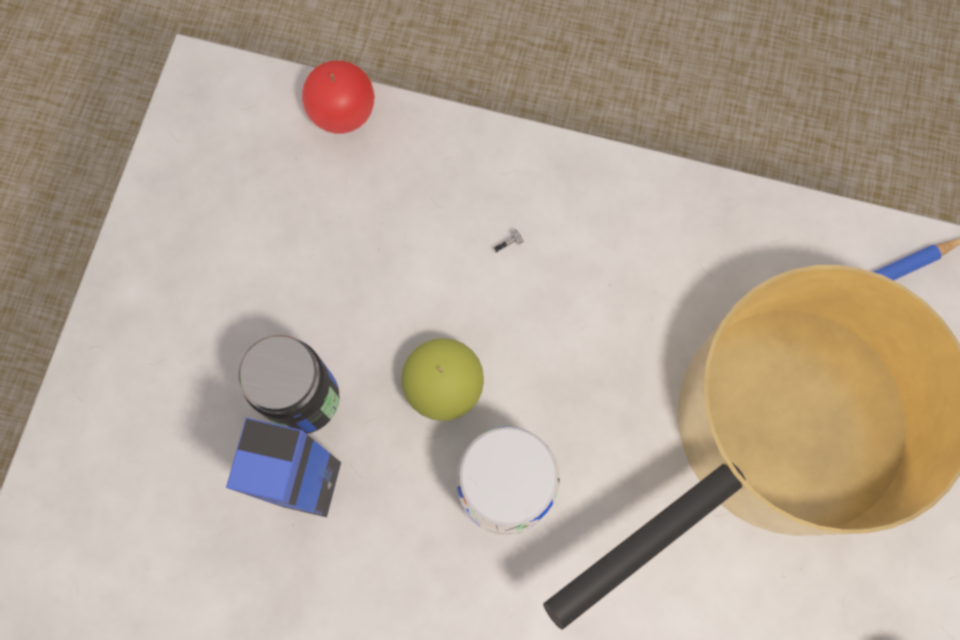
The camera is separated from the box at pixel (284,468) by 0.637m.
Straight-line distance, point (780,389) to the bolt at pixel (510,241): 0.263m.
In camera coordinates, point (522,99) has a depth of 1.788m.
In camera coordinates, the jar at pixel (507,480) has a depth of 0.710m.
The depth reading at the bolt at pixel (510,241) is 0.865m.
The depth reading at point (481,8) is 1.834m.
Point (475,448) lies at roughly 0.716m from the camera.
